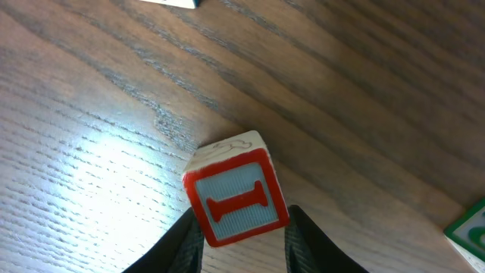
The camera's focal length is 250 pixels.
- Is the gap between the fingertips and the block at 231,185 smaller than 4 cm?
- Yes
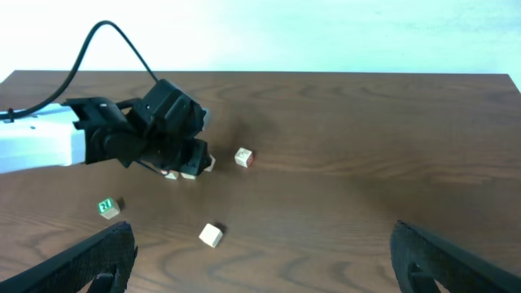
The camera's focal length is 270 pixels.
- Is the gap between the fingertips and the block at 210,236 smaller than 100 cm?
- Yes
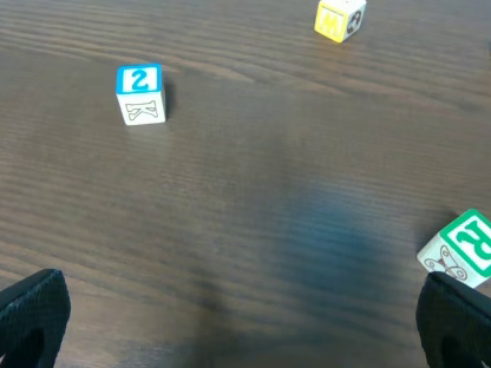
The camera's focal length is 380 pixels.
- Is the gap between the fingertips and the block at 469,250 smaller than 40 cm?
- Yes
